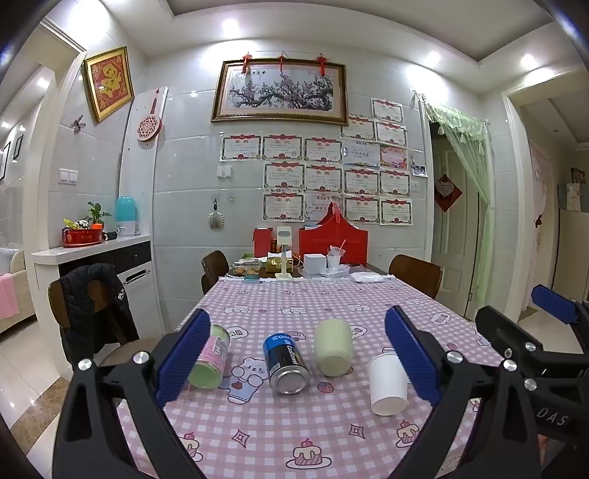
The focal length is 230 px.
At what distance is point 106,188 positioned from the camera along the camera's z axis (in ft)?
3.89

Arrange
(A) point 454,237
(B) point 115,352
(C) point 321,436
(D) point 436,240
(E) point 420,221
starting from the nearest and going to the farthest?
(C) point 321,436, (B) point 115,352, (E) point 420,221, (A) point 454,237, (D) point 436,240

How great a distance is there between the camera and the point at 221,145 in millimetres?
1404

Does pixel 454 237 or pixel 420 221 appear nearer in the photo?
pixel 420 221

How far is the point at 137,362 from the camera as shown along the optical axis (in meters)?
0.06

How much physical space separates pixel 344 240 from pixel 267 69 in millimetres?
1403

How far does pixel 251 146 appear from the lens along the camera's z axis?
56.00 inches

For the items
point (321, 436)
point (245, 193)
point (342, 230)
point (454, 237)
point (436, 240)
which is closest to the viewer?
point (321, 436)

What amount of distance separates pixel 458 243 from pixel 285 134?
81.86 inches

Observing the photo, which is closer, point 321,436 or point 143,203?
point 321,436

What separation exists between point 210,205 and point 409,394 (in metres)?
1.49

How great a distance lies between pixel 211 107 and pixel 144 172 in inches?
27.44

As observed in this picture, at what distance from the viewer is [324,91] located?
1386 millimetres

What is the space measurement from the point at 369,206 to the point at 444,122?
1.12m

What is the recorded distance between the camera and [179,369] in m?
0.07

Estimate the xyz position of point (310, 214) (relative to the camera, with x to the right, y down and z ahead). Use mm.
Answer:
(98, -215, 1512)

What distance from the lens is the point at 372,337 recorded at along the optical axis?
50.3 centimetres

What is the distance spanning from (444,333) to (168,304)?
5.705 feet

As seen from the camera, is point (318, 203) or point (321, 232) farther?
point (318, 203)

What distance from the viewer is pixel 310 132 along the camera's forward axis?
56.63 inches

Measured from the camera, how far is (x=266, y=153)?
1437 millimetres

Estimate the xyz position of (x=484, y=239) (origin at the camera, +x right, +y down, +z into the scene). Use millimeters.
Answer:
(1861, -66, 1671)

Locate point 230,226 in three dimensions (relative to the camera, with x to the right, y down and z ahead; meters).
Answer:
(-0.441, -0.134, 1.481)
